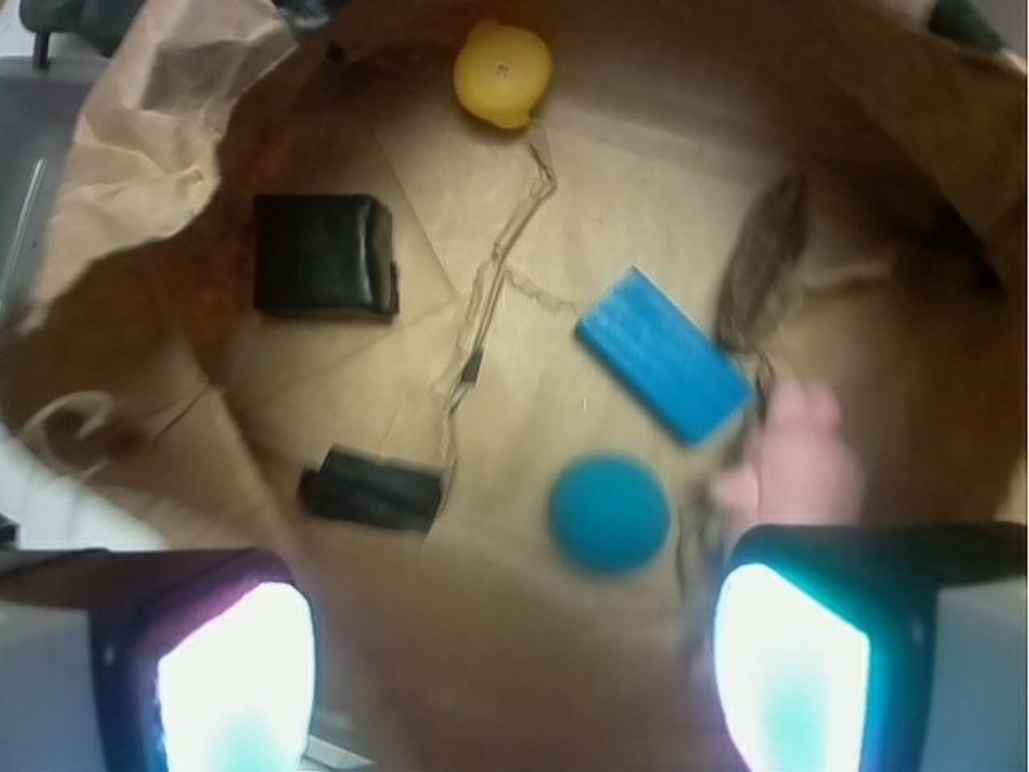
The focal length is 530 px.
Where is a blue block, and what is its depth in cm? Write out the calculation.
Position in the image: (663, 356)
Edges: (603, 298), (725, 422)
Apparent size = √((725 − 603)² + (422 − 298)²) = 174 px
Real size ≈ 6.2 cm
Distance = focal length × real size / apparent size = 530 × 6.2 / 174 = 18.9 cm
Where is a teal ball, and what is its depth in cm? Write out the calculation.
Position in the image: (606, 512)
Edges: (549, 514), (669, 514)
Apparent size = 669 − 549 = 120 px
Real size ≈ 4.3 cm
Distance = focal length × real size / apparent size = 530 × 4.3 / 120 = 19.0 cm
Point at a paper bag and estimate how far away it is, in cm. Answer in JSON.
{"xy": [145, 145], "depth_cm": 11.1}
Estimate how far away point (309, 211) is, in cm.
18.4
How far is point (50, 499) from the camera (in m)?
0.22
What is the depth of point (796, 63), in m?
0.17
